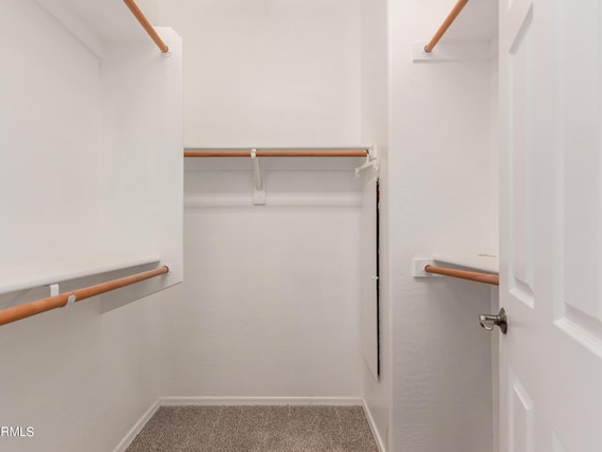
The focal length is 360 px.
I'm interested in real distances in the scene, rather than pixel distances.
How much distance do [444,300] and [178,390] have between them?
1711 mm

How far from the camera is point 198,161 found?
7.42 feet

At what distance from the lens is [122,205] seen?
1530mm

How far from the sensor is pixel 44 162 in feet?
4.05

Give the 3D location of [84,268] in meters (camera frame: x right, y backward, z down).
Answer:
(-0.61, -1.01, 0.12)

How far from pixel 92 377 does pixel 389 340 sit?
1.31 meters

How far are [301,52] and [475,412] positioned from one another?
2212 millimetres

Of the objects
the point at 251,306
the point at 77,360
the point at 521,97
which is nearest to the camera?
the point at 521,97

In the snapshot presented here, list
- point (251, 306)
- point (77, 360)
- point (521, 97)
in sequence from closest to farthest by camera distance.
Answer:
point (521, 97)
point (77, 360)
point (251, 306)

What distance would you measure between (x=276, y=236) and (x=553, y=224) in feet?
5.93

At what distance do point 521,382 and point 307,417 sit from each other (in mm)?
1662

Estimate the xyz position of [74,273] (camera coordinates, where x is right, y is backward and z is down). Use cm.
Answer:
(-59, -93, 12)

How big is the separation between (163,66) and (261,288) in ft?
4.50

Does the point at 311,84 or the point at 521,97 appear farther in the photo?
the point at 311,84

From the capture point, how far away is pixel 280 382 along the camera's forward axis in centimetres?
230

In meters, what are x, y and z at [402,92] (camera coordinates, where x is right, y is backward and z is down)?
(0.46, -1.65, -0.61)

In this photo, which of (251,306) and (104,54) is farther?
(251,306)

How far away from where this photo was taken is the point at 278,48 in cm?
232

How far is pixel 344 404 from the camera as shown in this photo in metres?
2.28

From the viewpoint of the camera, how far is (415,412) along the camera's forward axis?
1.62m

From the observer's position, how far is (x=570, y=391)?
53cm

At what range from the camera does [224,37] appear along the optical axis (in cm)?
230

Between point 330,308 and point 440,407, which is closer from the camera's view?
point 440,407
